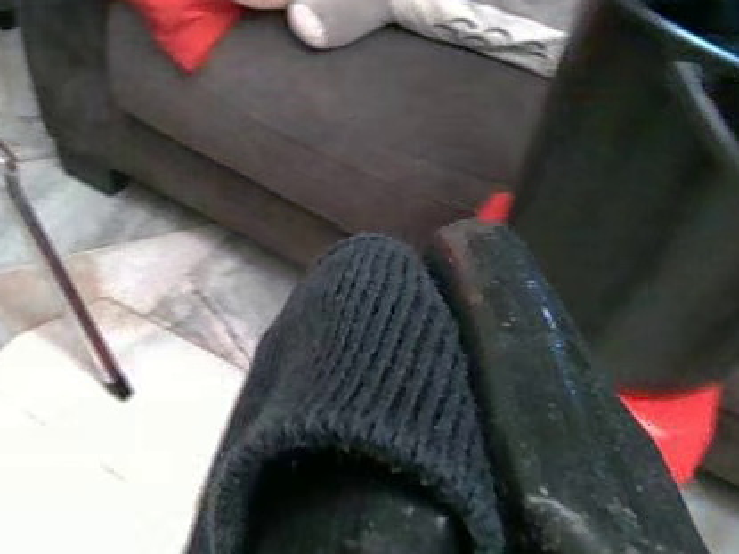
From the camera, how far is point x=56, y=464?
A. 242.3 cm
B. 89.3 cm
C. 147.1 cm
B

Estimate the camera's range to point x=374, y=282.
A. 3.6 cm
B. 6.9 cm
B

What's the range from the camera to point x=82, y=437?
A. 160.7 cm
B. 93.0 cm
C. 53.8 cm
D. 277.6 cm
B

